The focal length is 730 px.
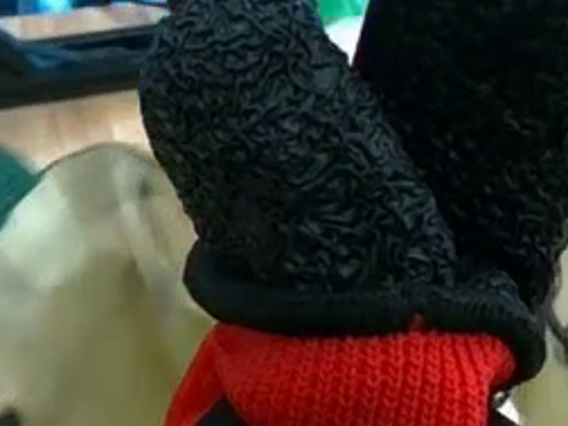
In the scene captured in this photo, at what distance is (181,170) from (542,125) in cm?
4.2

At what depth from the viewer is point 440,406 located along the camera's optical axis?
7.4 centimetres

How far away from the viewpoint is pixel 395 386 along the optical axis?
7.4 centimetres

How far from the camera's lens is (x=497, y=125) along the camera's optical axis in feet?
0.277

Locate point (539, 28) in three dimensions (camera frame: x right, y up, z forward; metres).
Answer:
(0.028, 0.020, 0.081)

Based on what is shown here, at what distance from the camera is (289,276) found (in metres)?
0.081

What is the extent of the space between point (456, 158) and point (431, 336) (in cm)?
2.1

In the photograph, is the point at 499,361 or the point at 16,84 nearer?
the point at 499,361

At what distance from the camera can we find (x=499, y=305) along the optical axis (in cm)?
8.1

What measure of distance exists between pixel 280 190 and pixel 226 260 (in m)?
0.012

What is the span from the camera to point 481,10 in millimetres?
82

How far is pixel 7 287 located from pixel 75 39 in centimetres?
43.7

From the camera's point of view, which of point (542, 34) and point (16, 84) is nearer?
point (542, 34)

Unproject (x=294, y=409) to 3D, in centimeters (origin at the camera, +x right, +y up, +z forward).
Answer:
(0.1, -2.1, 7.5)

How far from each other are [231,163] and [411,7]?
0.089ft

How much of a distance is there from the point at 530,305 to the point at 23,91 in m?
0.494

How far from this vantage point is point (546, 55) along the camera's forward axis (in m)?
0.082

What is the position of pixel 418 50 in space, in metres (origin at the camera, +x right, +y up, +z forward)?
(0.015, 0.018, 0.086)

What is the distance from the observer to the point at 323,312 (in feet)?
0.257

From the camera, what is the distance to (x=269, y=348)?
8.0 cm
